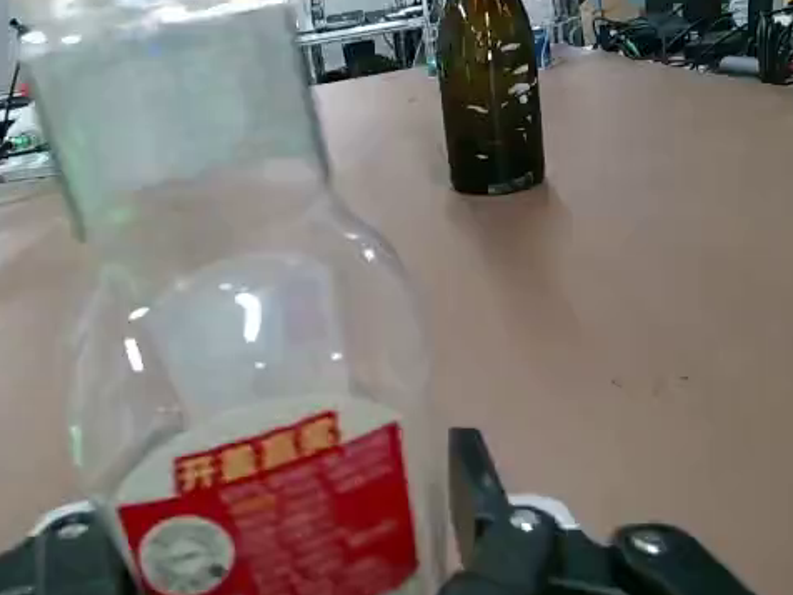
<question>In image terms, is the bottle at <222, 315> left of the end effector? Answer in JSON.</question>
<answer>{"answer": true}</answer>
<question>Looking at this photo, what's the depth of the bottle at <222, 315> in centimetres? Answer in JSON.</question>
<answer>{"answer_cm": 9.9}</answer>
